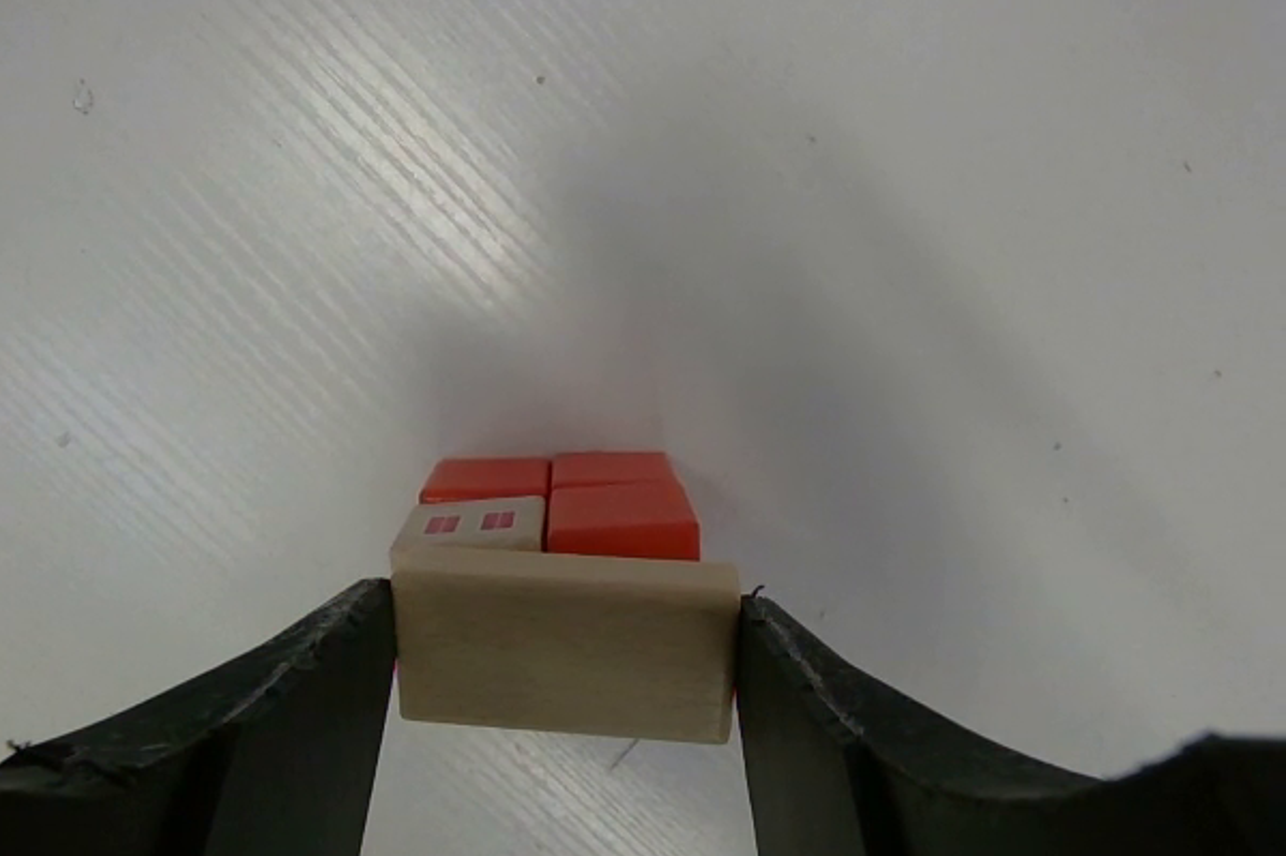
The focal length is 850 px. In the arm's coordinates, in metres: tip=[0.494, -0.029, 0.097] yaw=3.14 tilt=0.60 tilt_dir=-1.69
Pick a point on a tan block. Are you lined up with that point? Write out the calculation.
Tan block: pixel (516, 640)
Where the gripper would land if lowered straight down: (564, 608)
Error right in the image ≈ -0.008 m
Error up in the image ≈ -0.004 m
Image right, in the arm's axes = (cos(yaw), sin(yaw)) = (cos(3.14), sin(3.14)) = (-1.000, 0.002)
Image up, in the arm's axes = (-sin(yaw), cos(yaw)) = (-0.002, -1.000)
Move = error right · image right + error up · image up = -0.008 · (-1.000, 0.002) + (-0.004) · (-0.002, -1.000) = (0.008, 0.004) m
Goal = tip + move = (0.494, -0.029) + (0.008, 0.004) = (0.502, -0.025) m
Length of the move = √(0.008² + 0.004²) = 0.009 m
Lined up (within 0.02 m)? 0.009 < 0.02, so yes
